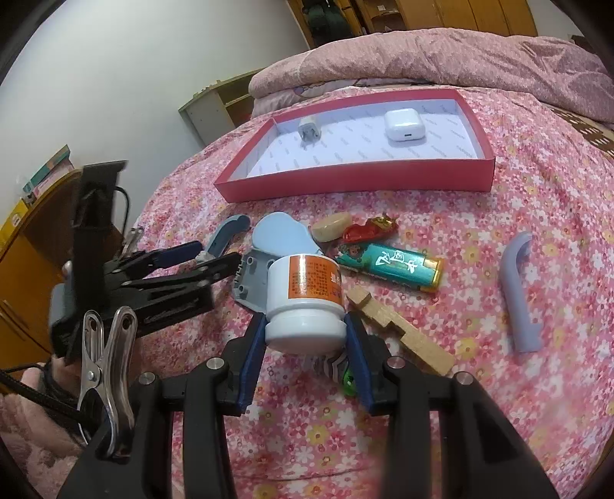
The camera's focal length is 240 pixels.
Query: I want to know how far the point at column 291, row 234 is from the camera. Reply in plain English.
Result: Close to 183 millimeters.
Query: How far is the point at column 134, row 369 from where the picture was taken? Reply in plain English.
Result: About 183 millimeters from the camera.
Query: How far away does the point at column 408, row 372 sit from the point where this was shot? Reply in plain English.
Result: It's roughly 70 millimeters from the lens.
Query: Estimate how far the point at column 391, row 273 lies from the point at column 134, row 369 in the physical scene. Reply in plain English.
Result: My estimate is 265 millimeters.
Query: closer one? the point at column 352, row 401 / the point at column 145, row 167
Reply in plain English.
Result: That's the point at column 352, row 401.
Query: Who is nearer to the camera, the point at column 239, row 80 or the point at column 391, row 273? Reply in plain English.
Result: Closer: the point at column 391, row 273
Query: How far is the point at column 239, row 80 located from the point at column 145, row 167? Reply in plain English.
Result: Around 857 millimeters.
